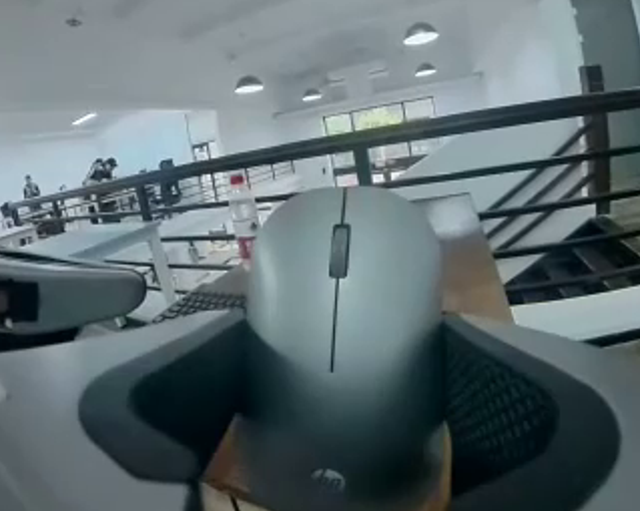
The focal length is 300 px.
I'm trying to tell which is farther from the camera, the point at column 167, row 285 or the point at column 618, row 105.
the point at column 167, row 285

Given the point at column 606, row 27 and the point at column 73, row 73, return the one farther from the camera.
the point at column 73, row 73

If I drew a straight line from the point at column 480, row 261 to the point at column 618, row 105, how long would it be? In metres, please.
around 0.97 metres

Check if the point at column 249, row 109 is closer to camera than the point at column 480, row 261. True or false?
false

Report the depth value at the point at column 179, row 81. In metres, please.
around 5.32 metres

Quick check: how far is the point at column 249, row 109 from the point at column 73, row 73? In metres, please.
around 3.88 metres

